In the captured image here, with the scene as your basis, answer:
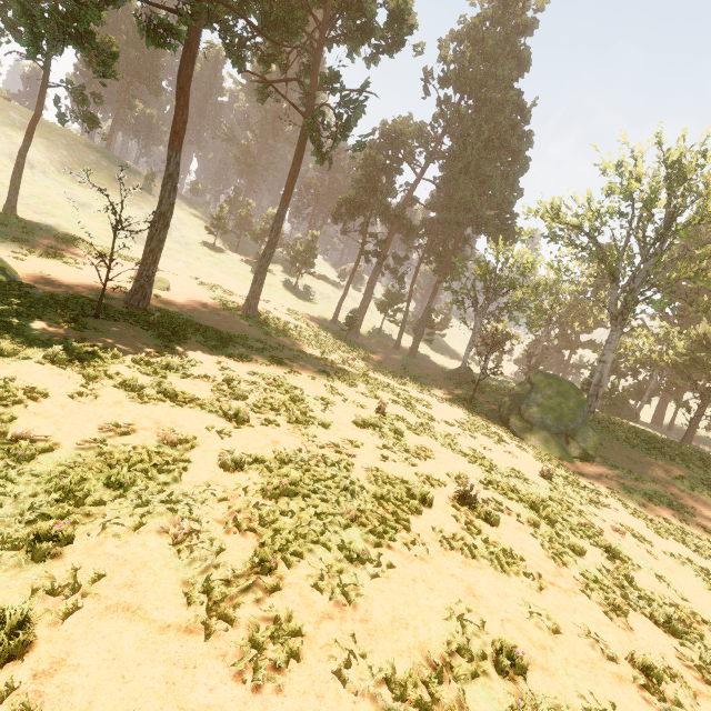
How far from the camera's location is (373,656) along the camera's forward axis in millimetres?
5133

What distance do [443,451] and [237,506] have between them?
989cm

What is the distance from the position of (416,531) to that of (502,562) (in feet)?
7.08

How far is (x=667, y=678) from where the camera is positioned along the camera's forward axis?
6984mm

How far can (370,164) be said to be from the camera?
134ft

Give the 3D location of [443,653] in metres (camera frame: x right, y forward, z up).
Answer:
(1.39, 5.58, -4.68)

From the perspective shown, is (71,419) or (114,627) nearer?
(114,627)

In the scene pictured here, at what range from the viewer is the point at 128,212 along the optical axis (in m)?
45.0

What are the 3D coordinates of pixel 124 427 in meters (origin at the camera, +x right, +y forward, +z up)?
(-5.42, 8.35, -1.68)

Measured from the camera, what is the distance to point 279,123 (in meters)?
66.6

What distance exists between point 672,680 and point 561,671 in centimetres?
305

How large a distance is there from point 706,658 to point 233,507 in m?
11.1

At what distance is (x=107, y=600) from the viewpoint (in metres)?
4.56

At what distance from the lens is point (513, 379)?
53.9 m

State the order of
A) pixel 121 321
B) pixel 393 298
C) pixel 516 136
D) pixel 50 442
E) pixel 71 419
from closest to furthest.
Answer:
pixel 50 442 → pixel 71 419 → pixel 121 321 → pixel 516 136 → pixel 393 298

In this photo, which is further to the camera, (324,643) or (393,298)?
(393,298)

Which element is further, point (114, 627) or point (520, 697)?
point (520, 697)

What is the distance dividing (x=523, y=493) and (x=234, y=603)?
37.7 ft

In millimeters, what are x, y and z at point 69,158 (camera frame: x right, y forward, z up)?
(-39178, 48688, 27006)

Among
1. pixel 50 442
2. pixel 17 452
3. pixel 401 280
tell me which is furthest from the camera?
pixel 401 280

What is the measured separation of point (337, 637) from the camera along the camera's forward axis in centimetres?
521

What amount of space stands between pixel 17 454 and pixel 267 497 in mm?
4438

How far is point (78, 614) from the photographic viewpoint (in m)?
4.29
